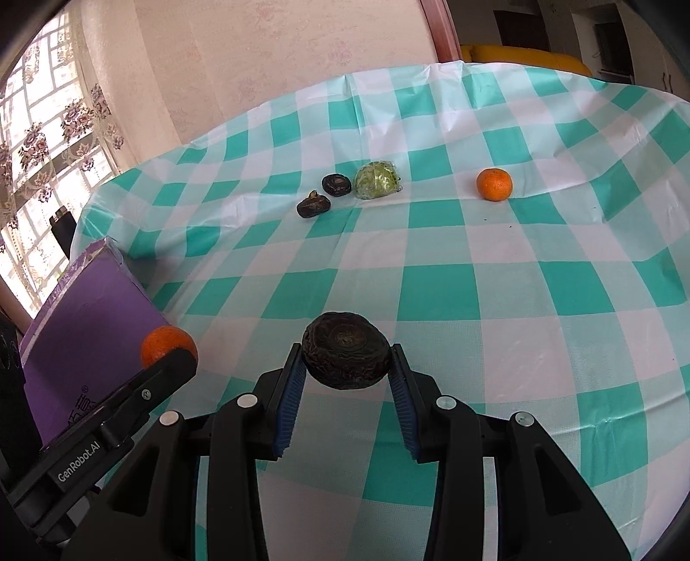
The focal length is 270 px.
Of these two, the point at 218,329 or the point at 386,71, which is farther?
the point at 386,71

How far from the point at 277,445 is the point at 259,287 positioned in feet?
0.672

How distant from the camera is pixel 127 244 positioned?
0.334 m

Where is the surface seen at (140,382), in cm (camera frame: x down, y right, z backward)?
(4.7, -10.2, -9.6)

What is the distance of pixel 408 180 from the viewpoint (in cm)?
33.5

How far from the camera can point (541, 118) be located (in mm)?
236

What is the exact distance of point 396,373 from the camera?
10.3 cm

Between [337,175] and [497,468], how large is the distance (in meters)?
0.372

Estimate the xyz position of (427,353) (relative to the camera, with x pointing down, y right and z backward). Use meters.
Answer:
(0.041, 0.049, -0.154)

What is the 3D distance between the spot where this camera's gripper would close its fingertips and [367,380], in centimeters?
2.3

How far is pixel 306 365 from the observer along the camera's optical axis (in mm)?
116

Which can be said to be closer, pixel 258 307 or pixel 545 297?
pixel 545 297

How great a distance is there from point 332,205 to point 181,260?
260 mm

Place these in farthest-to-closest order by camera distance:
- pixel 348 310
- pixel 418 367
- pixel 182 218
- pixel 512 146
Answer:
pixel 182 218 → pixel 512 146 → pixel 348 310 → pixel 418 367

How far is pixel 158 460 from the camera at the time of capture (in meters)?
0.047

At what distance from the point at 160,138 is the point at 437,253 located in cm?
100.1

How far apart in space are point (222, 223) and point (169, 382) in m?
0.322

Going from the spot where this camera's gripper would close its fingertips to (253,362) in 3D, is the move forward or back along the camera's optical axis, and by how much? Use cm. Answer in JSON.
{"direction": "forward", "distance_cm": 5.6}

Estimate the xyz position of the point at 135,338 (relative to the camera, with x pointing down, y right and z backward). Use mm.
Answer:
(50, -200, -190)

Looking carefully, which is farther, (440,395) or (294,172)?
(294,172)

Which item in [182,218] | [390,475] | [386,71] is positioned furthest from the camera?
[182,218]

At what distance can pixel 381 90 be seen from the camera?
0.333m

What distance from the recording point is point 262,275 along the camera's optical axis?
10.48 inches

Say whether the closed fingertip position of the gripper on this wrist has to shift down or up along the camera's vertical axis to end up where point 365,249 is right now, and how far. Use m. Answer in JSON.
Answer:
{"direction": "up", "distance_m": 0.071}

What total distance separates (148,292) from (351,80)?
18.53 inches

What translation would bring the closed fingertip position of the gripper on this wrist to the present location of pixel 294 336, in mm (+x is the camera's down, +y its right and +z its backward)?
(1, -40, -65)

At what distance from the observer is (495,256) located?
194mm
